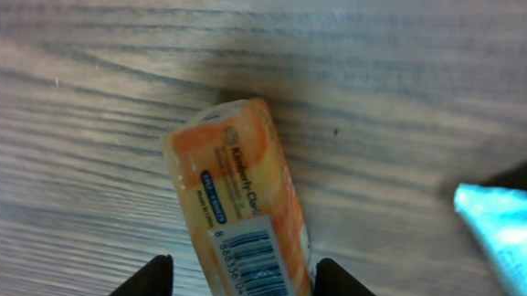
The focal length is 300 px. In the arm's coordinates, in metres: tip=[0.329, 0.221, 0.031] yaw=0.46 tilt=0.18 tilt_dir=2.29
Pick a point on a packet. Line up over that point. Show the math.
Packet: at (224, 153)
Spot straight below the gripper: (246, 272)
Error right in the picture ≈ -0.006 m
Error up in the picture ≈ 0.041 m
Picture right, in the arm's axes = (cos(yaw), sin(yaw)) = (cos(0.46), sin(0.46)) = (0.896, 0.444)
Picture up, in the arm's axes = (-sin(yaw), cos(yaw)) = (-0.444, 0.896)
Move = error right * picture right + error up * picture up = -0.006 * (0.896, 0.444) + 0.041 * (-0.444, 0.896) = (-0.024, 0.034) m
Target = tip + move = (0.329, 0.221) + (-0.024, 0.034) = (0.305, 0.255) m
Distance to move = sqrt((-0.024)^2 + 0.034^2) = 0.042 m
Lined up before moving (within 0.02 m)? 0.042 >= 0.02, so no
